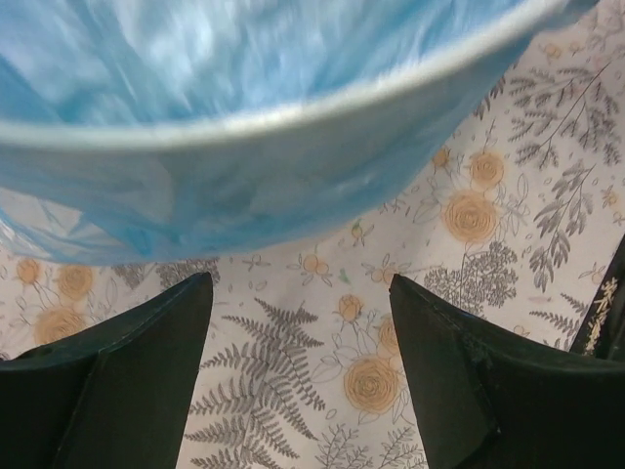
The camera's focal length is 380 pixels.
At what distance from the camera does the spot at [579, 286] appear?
About 284 millimeters.
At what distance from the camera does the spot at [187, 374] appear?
About 122 millimeters.
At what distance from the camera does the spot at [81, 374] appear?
About 63 millimeters.
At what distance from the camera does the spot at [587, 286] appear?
About 284 millimeters.
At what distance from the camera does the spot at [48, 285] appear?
About 294 millimeters.
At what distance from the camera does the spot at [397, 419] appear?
About 273 millimeters.
